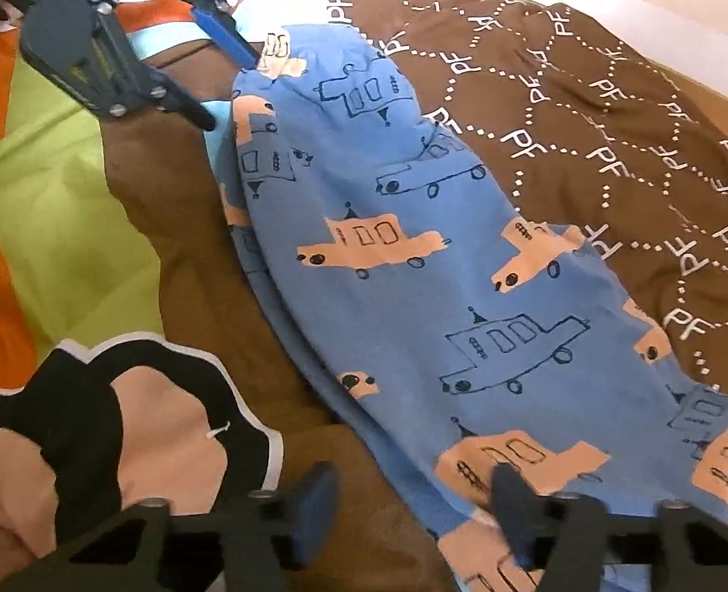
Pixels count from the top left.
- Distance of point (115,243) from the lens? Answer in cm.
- 22.4 cm.
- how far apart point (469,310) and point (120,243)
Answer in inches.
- 7.5 in.
